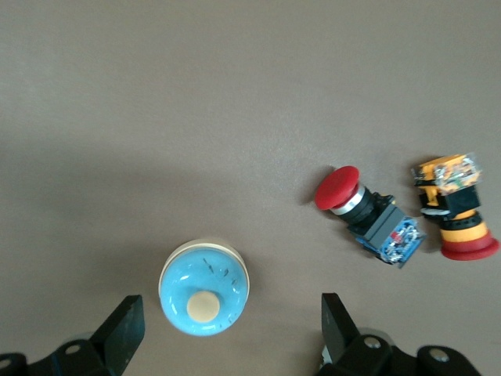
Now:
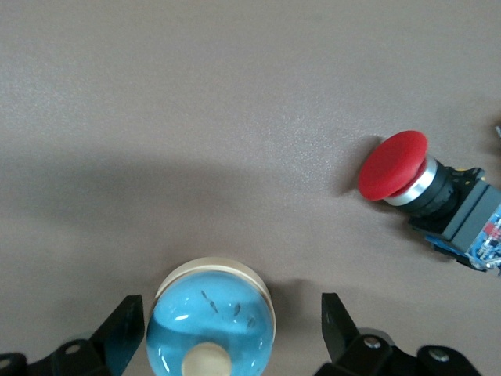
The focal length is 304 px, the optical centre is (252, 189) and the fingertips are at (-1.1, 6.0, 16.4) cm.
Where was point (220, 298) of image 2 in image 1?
[215, 264]
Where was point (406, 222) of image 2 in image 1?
[346, 227]
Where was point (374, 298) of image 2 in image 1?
[319, 278]
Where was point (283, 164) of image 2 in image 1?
[265, 179]
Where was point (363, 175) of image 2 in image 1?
[319, 192]
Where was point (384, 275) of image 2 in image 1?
[327, 263]
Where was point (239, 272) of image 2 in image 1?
[228, 250]
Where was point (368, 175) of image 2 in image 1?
[322, 192]
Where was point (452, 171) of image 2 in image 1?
[377, 196]
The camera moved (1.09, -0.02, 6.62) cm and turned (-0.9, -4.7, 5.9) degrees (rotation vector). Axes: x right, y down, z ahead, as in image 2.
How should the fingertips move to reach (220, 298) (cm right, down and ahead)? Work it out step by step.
Same point in image 1: (215, 264)
Lens distortion: small
With the camera's turn undone = (215, 264) rotated by (0.9, 4.7, -5.9) degrees = (248, 261)
Shift in y = 261 - 298 = -37 px
Pixels from centre = 261 - 189 = 72 px
Depth = (focal length × move down - pixels from centre × move ahead) / shift = (304 × (-0.02) - 72 × 6.62) / (-37) = (-6.08 - 476.64) / (-37) = -482.72 / (-37) = 13.0 cm
Right of the camera = (x - centre x) × depth / focal length = (220 - 252) × 13.0 / 304 = -1.4 cm
Down from the camera = (y - centre y) × depth / focal length = (298 - 189) × 13.0 / 304 = 4.7 cm
From the fingertips = (right, down, depth) - fingertips = (-1.4, 4.7, 13.0) - (-1.1, 6.0, 16.4) = (-0.3, -1.3, -3.4) cm
Would the fingertips close on that exact spot? maybe
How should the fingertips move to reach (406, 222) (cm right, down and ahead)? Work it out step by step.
Same point in image 1: (346, 227)
Lens distortion: small
With the camera's turn undone = (346, 227) rotated by (0.9, 4.7, -5.9) degrees = (377, 212)
Shift in x = 377 - 406 = -29 px
Pixels from centre = 377 - 252 = 125 px
Depth = (focal length × move right - pixels from centre × move ahead) / shift = (304 × 1.09 - 125 × 6.62) / (-29) = (331.36 - 827.5) / (-29) = -496.14 / (-29) = 17.1 cm
Right of the camera = (x - centre x) × depth / focal length = (406 - 252) × 17.1 / 304 = 8.7 cm
Down from the camera = (y - centre y) × depth / focal length = (222 - 189) × 17.1 / 304 = 1.9 cm
From the fingertips = (right, down, depth) - fingertips = (8.7, 1.9, 17.1) - (-1.1, 6.0, 16.4) = (9.8, -4.1, 0.7) cm
Would the fingertips close on that exact spot? no
